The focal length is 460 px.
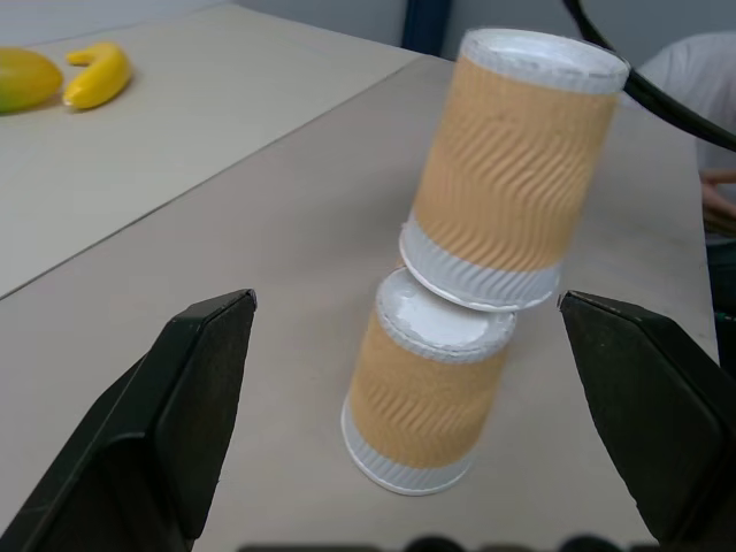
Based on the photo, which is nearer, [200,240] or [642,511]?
[642,511]

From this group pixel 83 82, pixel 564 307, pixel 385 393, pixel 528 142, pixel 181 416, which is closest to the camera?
pixel 181 416

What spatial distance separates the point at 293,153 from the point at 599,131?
33.1 centimetres

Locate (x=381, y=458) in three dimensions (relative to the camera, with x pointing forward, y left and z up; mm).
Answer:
(194, -5, -77)

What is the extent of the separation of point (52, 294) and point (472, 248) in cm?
24.7

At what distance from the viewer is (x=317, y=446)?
0.688ft

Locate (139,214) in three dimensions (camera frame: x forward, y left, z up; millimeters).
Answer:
(329, 167, 46)

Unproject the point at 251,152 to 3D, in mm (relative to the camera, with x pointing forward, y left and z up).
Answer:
(418, 108, 115)

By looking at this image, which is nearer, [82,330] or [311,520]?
[311,520]

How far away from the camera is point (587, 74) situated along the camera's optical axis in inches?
4.76

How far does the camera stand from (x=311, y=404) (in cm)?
22.6

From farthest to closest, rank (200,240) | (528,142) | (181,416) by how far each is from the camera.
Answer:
(200,240) → (528,142) → (181,416)

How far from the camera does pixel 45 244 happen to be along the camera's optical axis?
296 millimetres

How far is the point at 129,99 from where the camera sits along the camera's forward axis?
1.583 feet

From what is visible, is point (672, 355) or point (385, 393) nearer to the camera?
point (672, 355)

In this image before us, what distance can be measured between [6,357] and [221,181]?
0.655 feet

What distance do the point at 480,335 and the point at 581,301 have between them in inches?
2.79

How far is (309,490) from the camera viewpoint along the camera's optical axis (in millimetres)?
195

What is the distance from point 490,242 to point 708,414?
0.310 feet

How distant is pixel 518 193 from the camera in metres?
0.139

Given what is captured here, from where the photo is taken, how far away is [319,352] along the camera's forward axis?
249 mm

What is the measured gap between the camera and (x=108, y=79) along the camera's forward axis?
1.542ft

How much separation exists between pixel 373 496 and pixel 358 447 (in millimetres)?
21
